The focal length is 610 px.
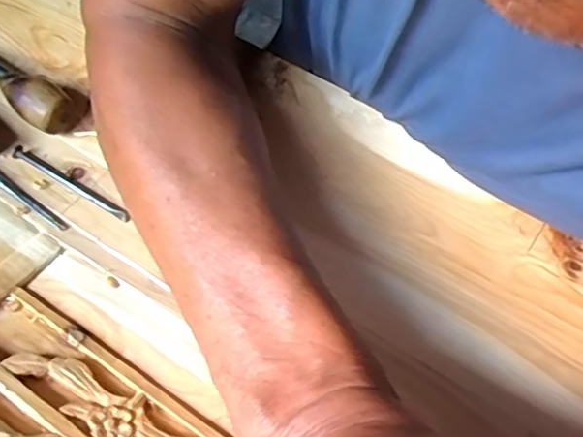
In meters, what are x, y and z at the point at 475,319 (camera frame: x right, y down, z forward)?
(0.096, 0.053, 0.327)

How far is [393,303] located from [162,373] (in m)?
0.125

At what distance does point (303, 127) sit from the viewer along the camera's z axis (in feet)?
1.244

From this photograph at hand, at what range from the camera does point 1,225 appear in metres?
0.328

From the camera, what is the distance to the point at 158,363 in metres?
0.295

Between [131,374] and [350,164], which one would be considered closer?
[131,374]

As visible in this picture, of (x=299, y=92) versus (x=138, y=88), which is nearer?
(x=138, y=88)

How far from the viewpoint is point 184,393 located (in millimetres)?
287

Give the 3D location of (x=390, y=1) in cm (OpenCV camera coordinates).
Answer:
(4.4, -9.6, 27.2)

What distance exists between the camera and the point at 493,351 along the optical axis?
1.050 feet

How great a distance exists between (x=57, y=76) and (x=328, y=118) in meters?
0.179

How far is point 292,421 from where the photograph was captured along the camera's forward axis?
0.216 m

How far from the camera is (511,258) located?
34.2 cm

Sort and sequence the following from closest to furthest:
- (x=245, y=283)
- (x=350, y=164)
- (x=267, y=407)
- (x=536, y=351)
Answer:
1. (x=267, y=407)
2. (x=245, y=283)
3. (x=536, y=351)
4. (x=350, y=164)

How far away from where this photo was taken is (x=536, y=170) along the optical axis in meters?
0.292

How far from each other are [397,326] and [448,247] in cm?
5.5

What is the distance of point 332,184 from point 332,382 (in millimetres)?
158

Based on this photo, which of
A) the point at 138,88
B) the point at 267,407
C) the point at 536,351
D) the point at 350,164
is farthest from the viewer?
the point at 350,164

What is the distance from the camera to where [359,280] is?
0.329 m

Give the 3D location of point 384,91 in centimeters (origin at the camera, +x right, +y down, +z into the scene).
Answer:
(5.1, -7.0, 33.9)

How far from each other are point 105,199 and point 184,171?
10.2 cm

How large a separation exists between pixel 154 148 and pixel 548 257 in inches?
8.65

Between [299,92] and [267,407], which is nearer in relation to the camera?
[267,407]
